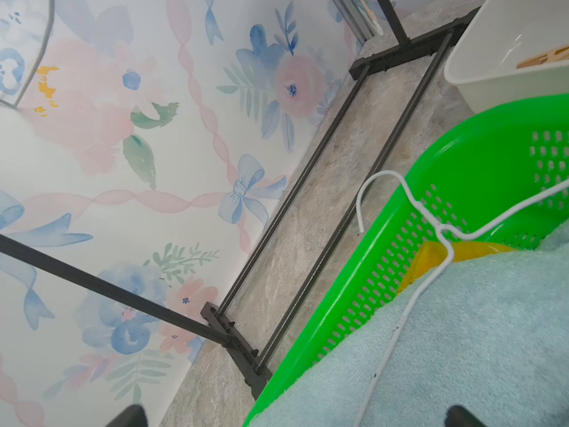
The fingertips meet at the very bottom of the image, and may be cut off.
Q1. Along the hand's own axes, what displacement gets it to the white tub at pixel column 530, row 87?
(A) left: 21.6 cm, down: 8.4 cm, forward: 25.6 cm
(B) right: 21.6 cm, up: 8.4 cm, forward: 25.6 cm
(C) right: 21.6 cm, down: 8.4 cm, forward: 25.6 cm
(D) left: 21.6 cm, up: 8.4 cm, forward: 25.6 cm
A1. (B)

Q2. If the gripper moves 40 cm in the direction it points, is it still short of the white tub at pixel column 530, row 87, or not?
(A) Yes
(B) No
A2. (B)

